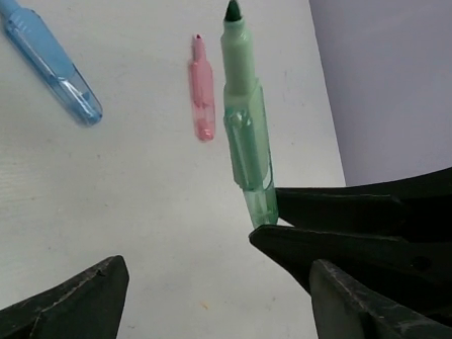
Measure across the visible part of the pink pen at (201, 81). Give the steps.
Physical span ≈ 11.8 cm
Endpoints: (198, 34), (205, 140)
Span in the image = √((205 - 198)² + (140 - 34)²) = 106 px
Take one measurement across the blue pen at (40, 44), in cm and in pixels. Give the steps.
Physical span ≈ 2.4 cm
Endpoints: (25, 57), (52, 36)
Span in the image = √((52 - 25)² + (57 - 36)²) = 34 px
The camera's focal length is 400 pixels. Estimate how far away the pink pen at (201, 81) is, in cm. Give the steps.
Distance from the camera = focal length · physical span / span in the image = 400 · 11.8 / 106 = 44.5 cm
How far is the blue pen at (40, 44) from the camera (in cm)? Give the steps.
Distance from the camera = focal length · physical span / span in the image = 400 · 2.4 / 34 = 28.2 cm
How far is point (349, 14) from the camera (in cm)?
75.1
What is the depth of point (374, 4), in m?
0.72
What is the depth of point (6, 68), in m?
0.26
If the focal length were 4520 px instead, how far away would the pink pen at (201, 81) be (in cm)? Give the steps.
Distance from the camera = focal length · physical span / span in the image = 4520 · 11.8 / 106 = 503.2 cm
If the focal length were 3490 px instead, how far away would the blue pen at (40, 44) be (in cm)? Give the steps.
Distance from the camera = focal length · physical span / span in the image = 3490 · 2.4 / 34 = 246.4 cm
